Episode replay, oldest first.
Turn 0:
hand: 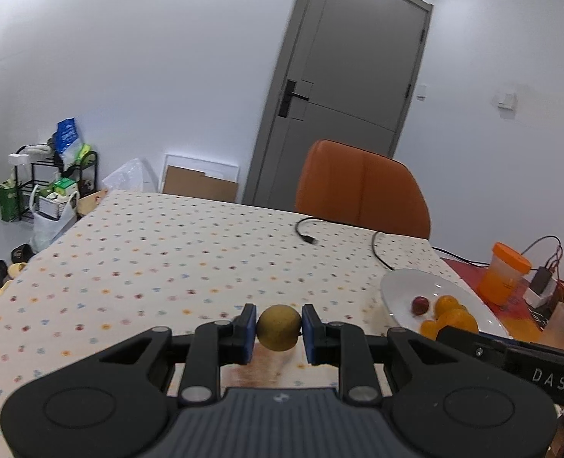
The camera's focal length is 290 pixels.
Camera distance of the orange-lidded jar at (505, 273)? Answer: about 43.6 cm
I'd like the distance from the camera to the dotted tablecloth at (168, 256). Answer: about 33.7 cm
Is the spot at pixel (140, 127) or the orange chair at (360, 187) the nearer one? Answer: the orange chair at (360, 187)
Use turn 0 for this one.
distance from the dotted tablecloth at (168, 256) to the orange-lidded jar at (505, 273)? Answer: about 60.0 cm
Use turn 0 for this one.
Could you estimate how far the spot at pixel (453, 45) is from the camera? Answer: about 117.5 cm
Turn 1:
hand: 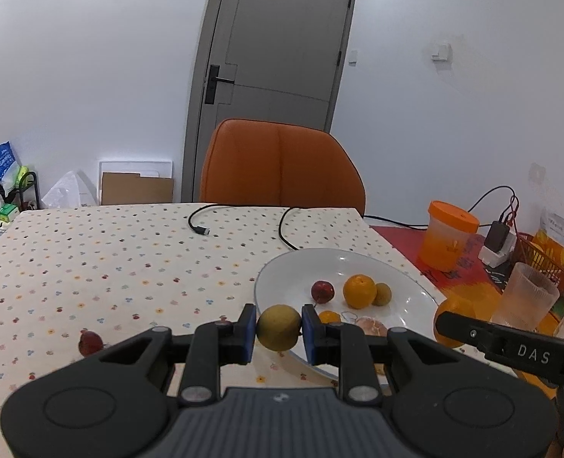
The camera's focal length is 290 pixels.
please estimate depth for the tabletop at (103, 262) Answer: about 30.7 cm
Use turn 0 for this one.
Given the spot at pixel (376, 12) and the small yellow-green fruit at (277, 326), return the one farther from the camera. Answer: the spot at pixel (376, 12)
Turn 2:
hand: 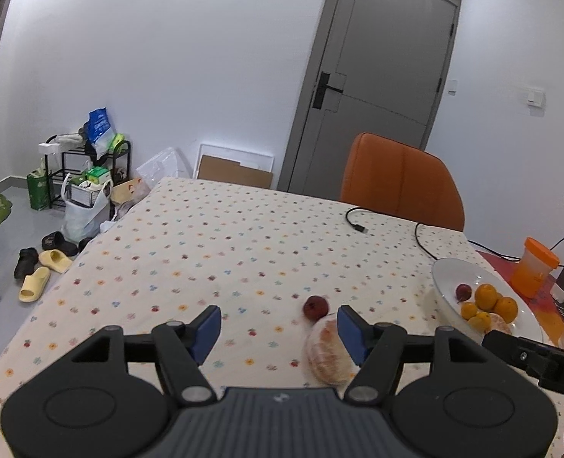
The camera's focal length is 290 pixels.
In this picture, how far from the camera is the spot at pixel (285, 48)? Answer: about 144.0 cm
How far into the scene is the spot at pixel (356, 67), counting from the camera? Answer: about 148.2 cm
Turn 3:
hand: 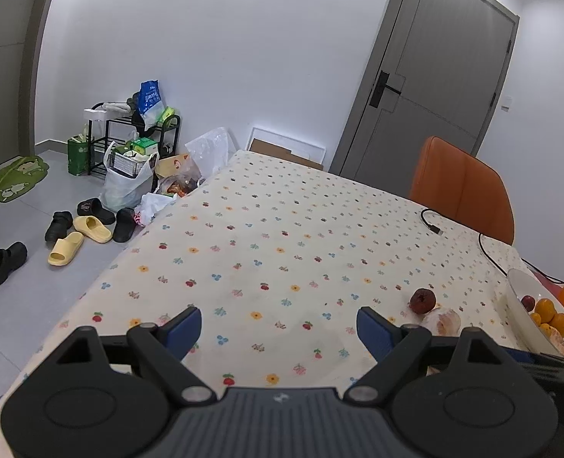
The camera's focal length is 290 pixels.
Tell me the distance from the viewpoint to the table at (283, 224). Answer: about 31.3 cm
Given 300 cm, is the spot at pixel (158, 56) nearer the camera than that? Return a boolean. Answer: true
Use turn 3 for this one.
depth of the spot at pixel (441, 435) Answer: about 3.9 cm
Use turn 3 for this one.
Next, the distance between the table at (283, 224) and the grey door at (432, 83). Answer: about 166.8 cm
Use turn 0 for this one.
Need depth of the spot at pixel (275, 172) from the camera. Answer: about 174.2 cm
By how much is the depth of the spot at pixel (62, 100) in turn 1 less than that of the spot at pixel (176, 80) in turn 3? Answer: 39.3 cm
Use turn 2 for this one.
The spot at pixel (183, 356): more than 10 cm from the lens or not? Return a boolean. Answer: false
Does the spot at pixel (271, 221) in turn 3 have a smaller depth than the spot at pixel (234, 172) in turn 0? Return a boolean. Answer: true
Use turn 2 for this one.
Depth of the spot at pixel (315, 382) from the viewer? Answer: about 20.2 cm
